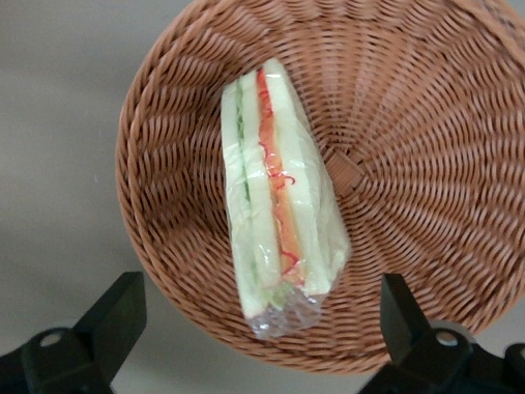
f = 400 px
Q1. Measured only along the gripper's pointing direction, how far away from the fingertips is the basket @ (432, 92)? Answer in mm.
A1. I'd say 128 millimeters.

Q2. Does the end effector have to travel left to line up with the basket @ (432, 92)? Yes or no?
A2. No

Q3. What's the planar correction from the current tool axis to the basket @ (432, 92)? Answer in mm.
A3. Move 108 millimeters right and 72 millimeters up.

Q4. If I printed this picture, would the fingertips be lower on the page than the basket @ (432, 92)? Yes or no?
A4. Yes.

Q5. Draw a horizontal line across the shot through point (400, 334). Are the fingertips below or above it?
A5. The fingertips appear above point (400, 334) in the shot.

